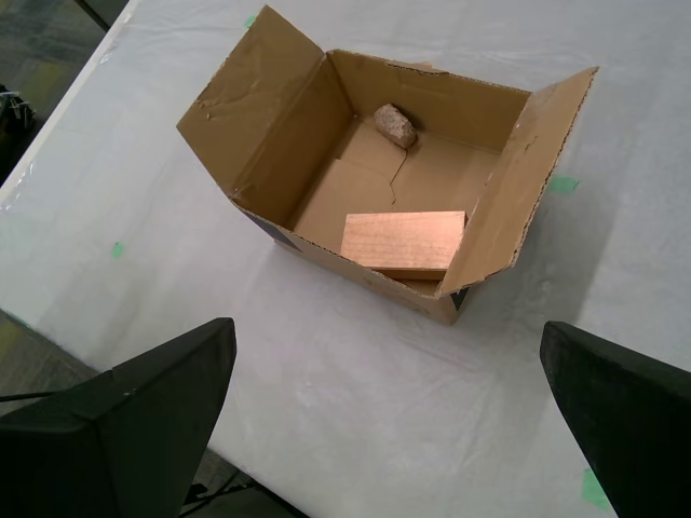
depth of the spot at (64, 35)
Measure in millimetres. No need to be exact. Answer: 2688 mm
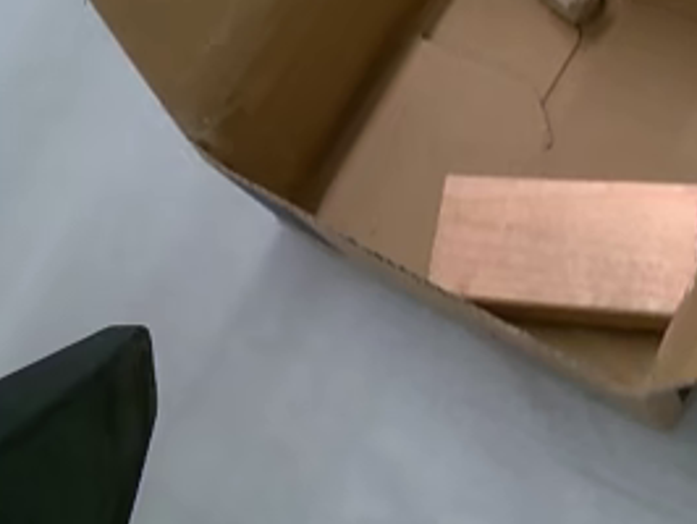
depth of the spot at (643, 436)
Measure in millimetres. No need to be exact. Answer: 463 mm
